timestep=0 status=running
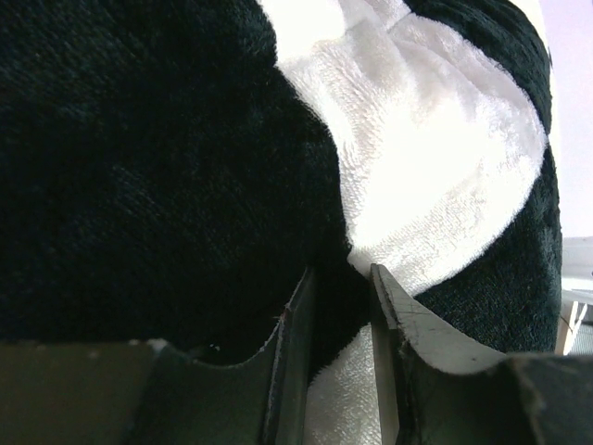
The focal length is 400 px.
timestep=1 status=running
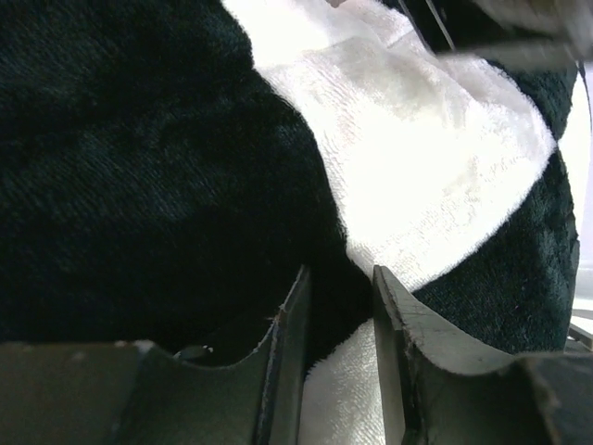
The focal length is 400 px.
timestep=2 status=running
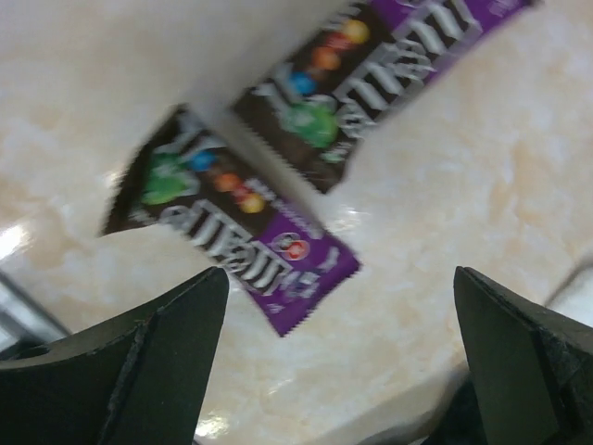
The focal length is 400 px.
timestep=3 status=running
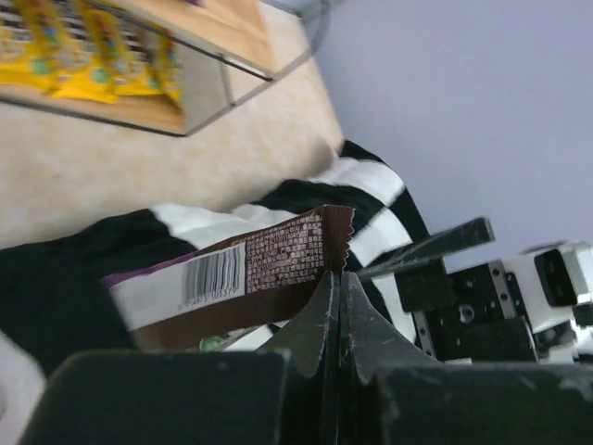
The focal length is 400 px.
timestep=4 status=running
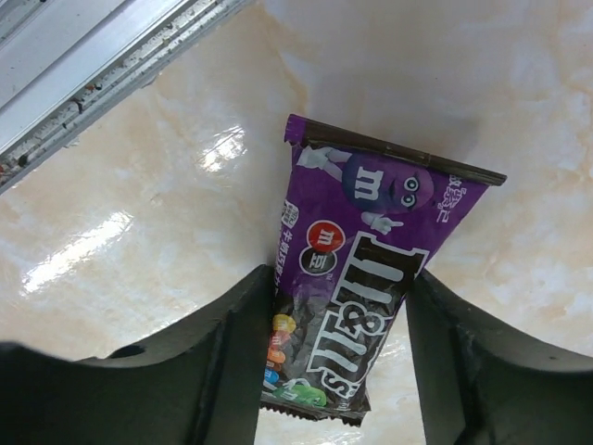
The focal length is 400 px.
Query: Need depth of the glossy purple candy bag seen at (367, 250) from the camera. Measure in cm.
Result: 12.0 centimetres.
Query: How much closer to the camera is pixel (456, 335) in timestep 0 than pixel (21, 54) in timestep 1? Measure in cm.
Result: 2.3 centimetres.
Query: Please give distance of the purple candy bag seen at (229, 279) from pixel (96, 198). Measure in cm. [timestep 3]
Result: 31.9 centimetres.
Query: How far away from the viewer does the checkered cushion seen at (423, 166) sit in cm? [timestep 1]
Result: 15.3 centimetres.
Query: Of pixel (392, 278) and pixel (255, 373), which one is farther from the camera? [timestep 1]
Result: Pixel (392, 278).
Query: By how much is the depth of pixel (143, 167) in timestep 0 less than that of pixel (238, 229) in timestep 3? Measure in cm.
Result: 32.1 centimetres.
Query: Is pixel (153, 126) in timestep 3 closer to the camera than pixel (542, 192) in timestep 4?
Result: No.
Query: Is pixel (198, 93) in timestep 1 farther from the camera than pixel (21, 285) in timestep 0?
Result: Yes.
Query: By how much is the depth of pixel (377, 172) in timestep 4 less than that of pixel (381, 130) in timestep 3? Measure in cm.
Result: 83.0 centimetres.
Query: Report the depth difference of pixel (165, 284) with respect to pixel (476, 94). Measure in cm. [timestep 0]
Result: -8.2 centimetres.
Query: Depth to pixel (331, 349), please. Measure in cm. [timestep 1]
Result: 12.3 centimetres.
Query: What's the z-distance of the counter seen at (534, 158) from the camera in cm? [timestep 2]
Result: 21.4 centimetres.
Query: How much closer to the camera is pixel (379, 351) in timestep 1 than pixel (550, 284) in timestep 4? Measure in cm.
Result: 3.0 centimetres.
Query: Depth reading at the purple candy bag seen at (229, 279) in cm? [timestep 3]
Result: 16.7 centimetres.
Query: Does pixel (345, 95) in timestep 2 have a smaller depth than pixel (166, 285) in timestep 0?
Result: No.
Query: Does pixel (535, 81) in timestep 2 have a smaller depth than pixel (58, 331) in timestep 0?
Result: No.
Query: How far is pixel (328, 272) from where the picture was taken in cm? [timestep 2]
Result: 22.2 centimetres.
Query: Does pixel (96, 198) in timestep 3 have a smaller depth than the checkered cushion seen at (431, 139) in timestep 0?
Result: No.
